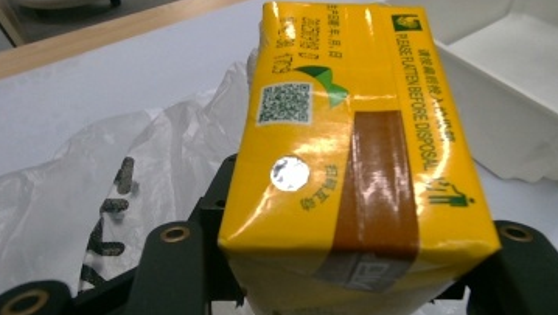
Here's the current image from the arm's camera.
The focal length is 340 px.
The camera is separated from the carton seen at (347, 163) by 6.6 cm.
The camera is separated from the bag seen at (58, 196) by 24.6 cm.
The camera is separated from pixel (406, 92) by 7.6 cm.
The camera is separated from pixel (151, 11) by 47.5 cm.
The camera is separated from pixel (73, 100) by 33.1 cm.
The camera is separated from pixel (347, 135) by 7.0 cm.
